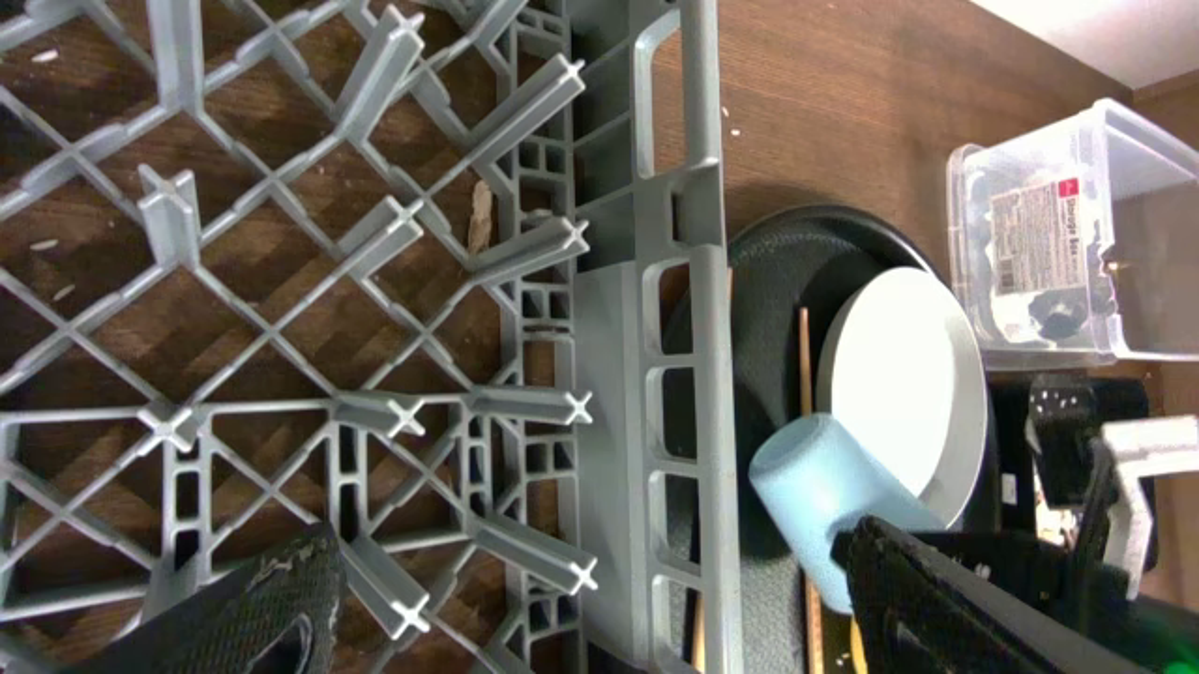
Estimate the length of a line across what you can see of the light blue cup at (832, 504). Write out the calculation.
True size ≈ 6.3 cm
Endpoints: (789, 544), (878, 463)
Size in the image = √((878 − 789)² + (544 − 463)²) = 120 px
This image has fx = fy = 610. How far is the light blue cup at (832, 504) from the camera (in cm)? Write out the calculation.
Distance from the camera = focal length × true size ÷ size in the image = 610 × 6.3 ÷ 120 = 32.0 cm
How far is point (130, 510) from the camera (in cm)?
19.2
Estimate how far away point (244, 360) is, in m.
0.21
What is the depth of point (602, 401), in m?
0.26
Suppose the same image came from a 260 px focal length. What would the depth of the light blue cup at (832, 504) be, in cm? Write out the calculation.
Distance from the camera = focal length × true size ÷ size in the image = 260 × 6.3 ÷ 120 = 13.7 cm
